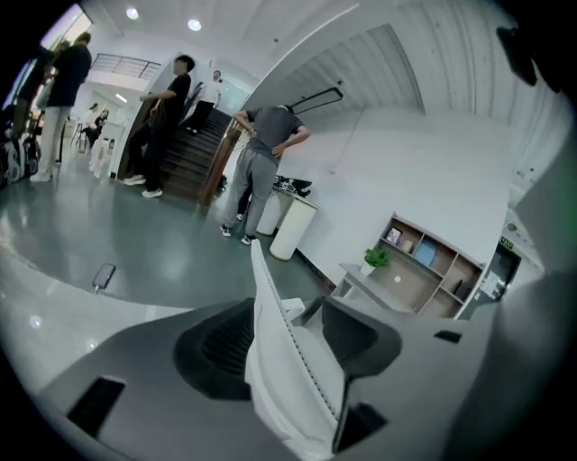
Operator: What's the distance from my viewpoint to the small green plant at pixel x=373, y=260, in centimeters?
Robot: 93.8
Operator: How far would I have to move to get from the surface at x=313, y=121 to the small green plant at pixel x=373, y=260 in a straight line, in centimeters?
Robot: 284.3
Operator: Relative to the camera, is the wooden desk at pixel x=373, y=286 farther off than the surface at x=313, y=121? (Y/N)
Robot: N
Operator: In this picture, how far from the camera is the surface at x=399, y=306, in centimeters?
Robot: 68.3
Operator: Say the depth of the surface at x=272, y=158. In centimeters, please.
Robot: 119.6
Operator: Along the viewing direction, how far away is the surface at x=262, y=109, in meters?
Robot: 1.059
